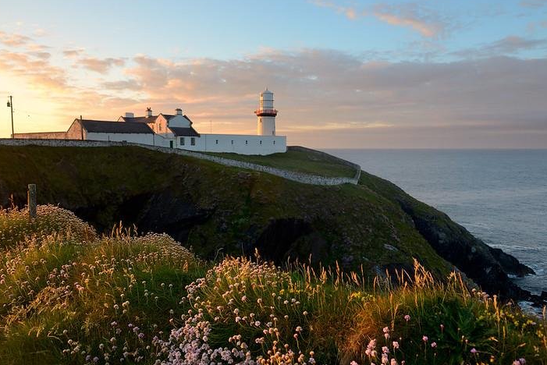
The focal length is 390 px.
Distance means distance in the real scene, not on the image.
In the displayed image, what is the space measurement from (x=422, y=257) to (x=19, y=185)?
43.5m

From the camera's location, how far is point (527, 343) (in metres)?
4.95

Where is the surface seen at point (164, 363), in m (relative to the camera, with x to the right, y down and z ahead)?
(-1.58, 2.63, 5.65)

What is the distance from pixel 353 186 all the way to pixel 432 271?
2302cm

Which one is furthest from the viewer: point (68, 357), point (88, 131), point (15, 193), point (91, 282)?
point (88, 131)

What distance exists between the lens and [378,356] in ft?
16.9

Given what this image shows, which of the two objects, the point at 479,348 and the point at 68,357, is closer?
the point at 479,348

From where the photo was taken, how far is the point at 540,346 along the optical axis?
16.2 feet

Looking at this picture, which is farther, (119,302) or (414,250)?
(414,250)

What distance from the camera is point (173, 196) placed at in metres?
47.1

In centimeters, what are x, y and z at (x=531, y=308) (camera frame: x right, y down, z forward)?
(2746, 1344, 4149)

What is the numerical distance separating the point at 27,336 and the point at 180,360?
113 inches

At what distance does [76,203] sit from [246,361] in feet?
142

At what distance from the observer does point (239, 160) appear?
202ft

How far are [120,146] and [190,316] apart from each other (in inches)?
2101

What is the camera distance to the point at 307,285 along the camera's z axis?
6.49m

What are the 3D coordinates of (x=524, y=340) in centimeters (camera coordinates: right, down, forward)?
(325, 205, 503)

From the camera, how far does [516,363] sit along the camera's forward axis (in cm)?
450

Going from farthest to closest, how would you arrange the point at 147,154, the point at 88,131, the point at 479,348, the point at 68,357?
the point at 88,131, the point at 147,154, the point at 68,357, the point at 479,348

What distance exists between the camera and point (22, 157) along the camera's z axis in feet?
149

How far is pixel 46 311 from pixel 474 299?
7.38 meters

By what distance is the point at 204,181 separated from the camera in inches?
1907

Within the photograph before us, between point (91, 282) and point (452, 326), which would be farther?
point (91, 282)
